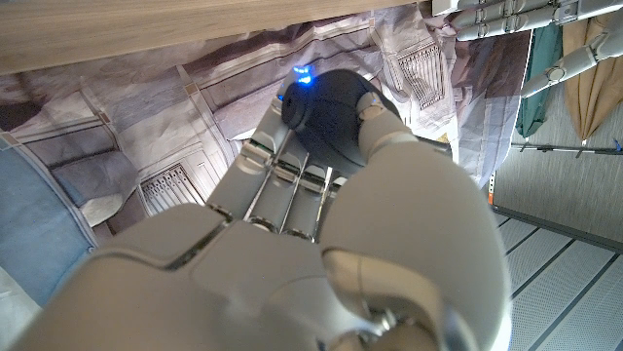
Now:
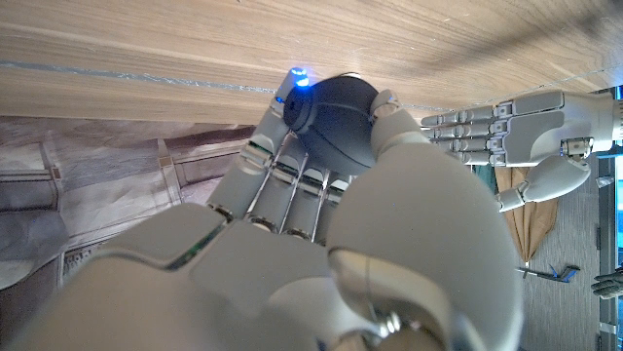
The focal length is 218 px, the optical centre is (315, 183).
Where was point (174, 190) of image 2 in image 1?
[208, 116]
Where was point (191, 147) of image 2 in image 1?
[210, 69]
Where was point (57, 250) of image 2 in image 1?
[134, 183]
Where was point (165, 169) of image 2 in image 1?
[194, 96]
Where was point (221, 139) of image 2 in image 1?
[237, 54]
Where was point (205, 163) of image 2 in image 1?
[228, 83]
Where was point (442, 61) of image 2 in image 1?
out of view
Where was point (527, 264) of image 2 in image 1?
[584, 142]
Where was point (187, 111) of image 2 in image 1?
[195, 24]
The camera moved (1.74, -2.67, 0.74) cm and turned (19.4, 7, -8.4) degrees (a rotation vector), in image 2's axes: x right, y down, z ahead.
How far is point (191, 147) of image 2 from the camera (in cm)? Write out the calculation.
In image 1: (210, 69)
Lens distortion: small, but non-square pixels can throw off triangulation
Depth by eye: about 53.0 cm
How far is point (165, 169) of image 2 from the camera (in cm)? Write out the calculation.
In image 1: (194, 96)
Lens distortion: small, but non-square pixels can throw off triangulation
Depth by eye: about 49.1 cm
